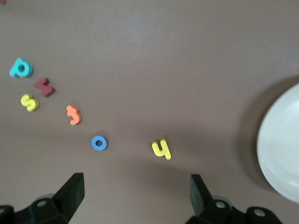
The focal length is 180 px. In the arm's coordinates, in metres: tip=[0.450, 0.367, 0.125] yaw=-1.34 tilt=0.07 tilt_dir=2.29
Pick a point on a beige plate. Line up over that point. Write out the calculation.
Beige plate: pixel (282, 145)
Spot straight below the gripper: (148, 137)
Gap right in the picture ≈ 0.210 m
Gap up in the picture ≈ -0.010 m
Picture right, in the arm's axes = (cos(yaw), sin(yaw)) = (cos(-1.34), sin(-1.34)) = (0.229, -0.973)
Picture up, in the arm's axes = (-sin(yaw), cos(yaw)) = (0.973, 0.229)
Move = gap right × picture right + gap up × picture up = 0.210 × (0.229, -0.973) + (-0.010) × (0.973, 0.229) = (0.038, -0.207) m
Goal = tip + move = (0.450, 0.367) + (0.038, -0.207) = (0.488, 0.160) m
Distance to move = √(0.038² + (-0.207)²) = 0.210 m
Lined up before moving (within 0.02 m)? 0.210 ≥ 0.02, so no
